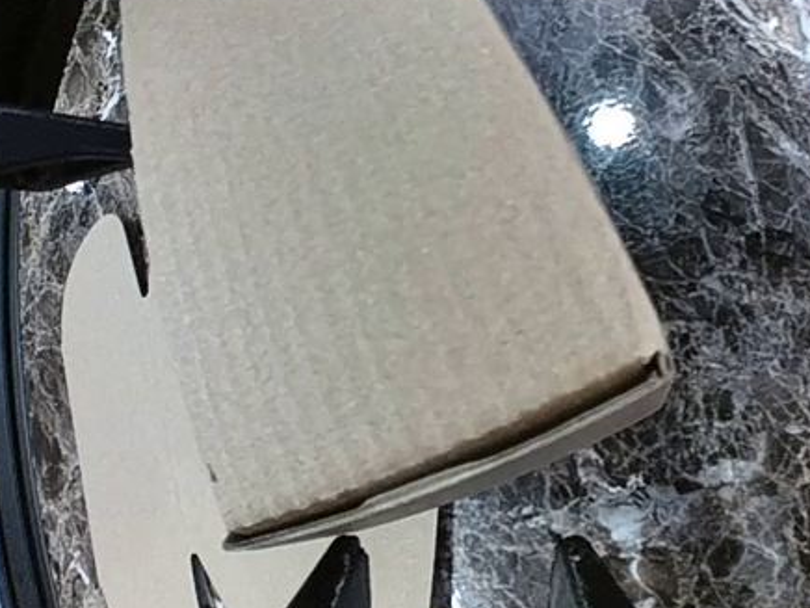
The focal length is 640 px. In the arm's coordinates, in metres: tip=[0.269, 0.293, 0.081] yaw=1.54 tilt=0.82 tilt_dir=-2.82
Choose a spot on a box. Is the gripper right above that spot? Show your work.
Box: pixel (400, 304)
Going straight down, the gripper lands at: (557, 515)
Error right in the picture ≈ 0.004 m
Error up in the picture ≈ 0.036 m
Picture right, in the arm's axes = (cos(yaw), sin(yaw)) = (cos(1.54), sin(1.54)) = (0.031, 1.000)
Picture up, in the arm's axes = (-sin(yaw), cos(yaw)) = (-1.000, 0.031)
Move = error right * picture right + error up * picture up = 0.004 * (0.031, 1.000) + 0.036 * (-1.000, 0.031) = (-0.036, 0.005) m
New position = tip + move = (0.269, 0.293) + (-0.036, 0.005) = (0.233, 0.298) m
Length of the move = sqrt((-0.036)^2 + 0.005^2) = 0.036 m
Lined up (within 0.02 m)? 0.036 >= 0.02, so no
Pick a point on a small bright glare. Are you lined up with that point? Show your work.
Small bright glare: pixel (612, 127)
Going straight down, the gripper lands at: (557, 515)
Error right in the picture ≈ 0.021 m
Error up in the picture ≈ 0.108 m
Picture right, in the arm's axes = (cos(yaw), sin(yaw)) = (cos(1.54), sin(1.54)) = (0.031, 1.000)
Picture up, in the arm's axes = (-sin(yaw), cos(yaw)) = (-1.000, 0.031)
Move = error right * picture right + error up * picture up = 0.021 * (0.031, 1.000) + 0.108 * (-1.000, 0.031) = (-0.107, 0.024) m
New position = tip + move = (0.269, 0.293) + (-0.107, 0.024) = (0.162, 0.317) m
Length of the move = sqrt((-0.107)^2 + 0.024^2) = 0.110 m
Lined up (within 0.02 m)? 0.110 >= 0.02, so no
